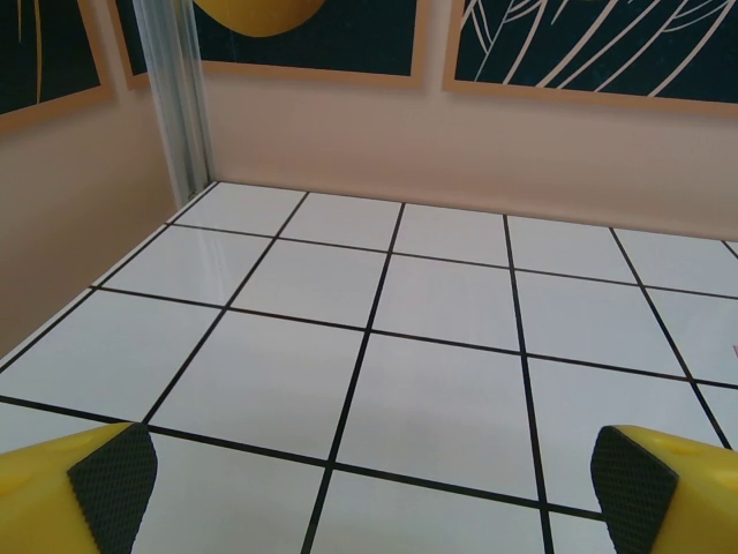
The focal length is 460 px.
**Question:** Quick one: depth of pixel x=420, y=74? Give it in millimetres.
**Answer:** 430

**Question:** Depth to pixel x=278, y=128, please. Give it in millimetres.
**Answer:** 484

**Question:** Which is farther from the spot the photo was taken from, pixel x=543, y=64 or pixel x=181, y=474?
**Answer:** pixel x=543, y=64

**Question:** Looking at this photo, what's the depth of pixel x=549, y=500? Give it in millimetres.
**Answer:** 208

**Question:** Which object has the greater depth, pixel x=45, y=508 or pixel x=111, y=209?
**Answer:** pixel x=111, y=209

